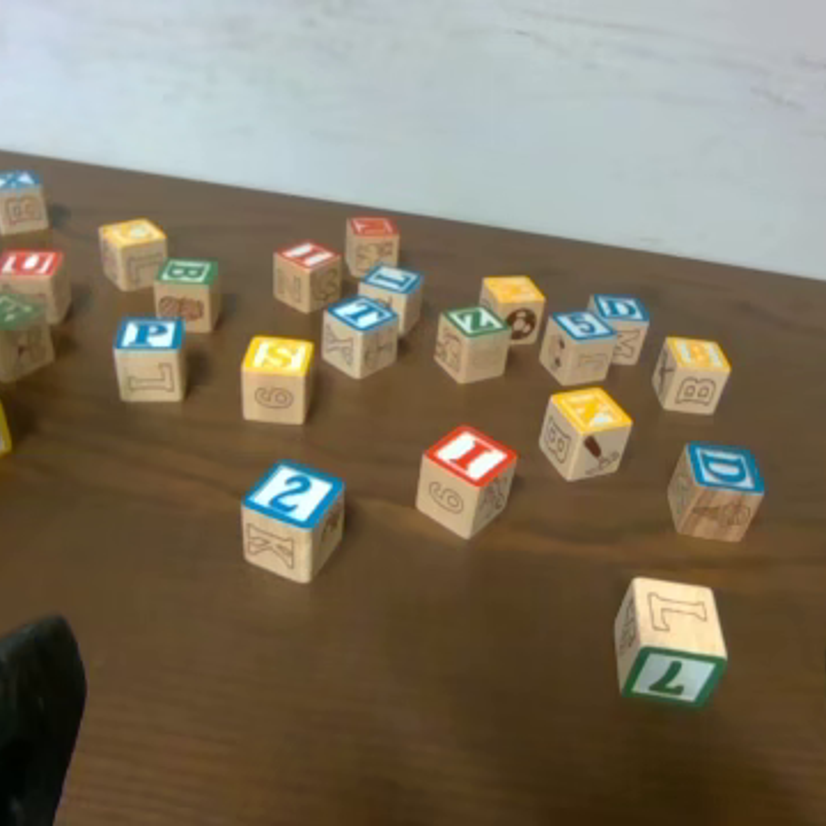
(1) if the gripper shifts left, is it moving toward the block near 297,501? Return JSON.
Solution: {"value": true}
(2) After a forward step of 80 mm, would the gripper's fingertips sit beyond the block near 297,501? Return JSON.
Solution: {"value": false}
